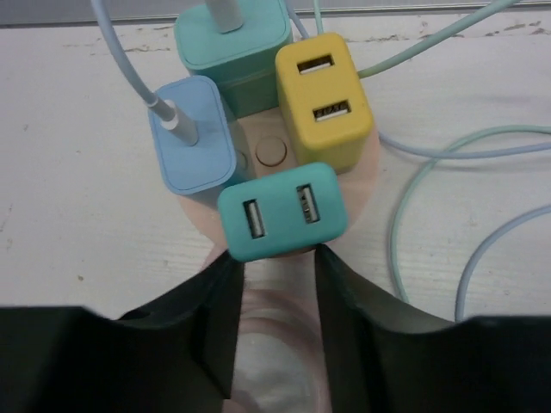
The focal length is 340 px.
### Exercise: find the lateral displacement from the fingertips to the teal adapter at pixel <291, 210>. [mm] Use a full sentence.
The left/right displacement of the teal adapter at pixel <291, 210> relative to the tool tip is 4 mm to the right.

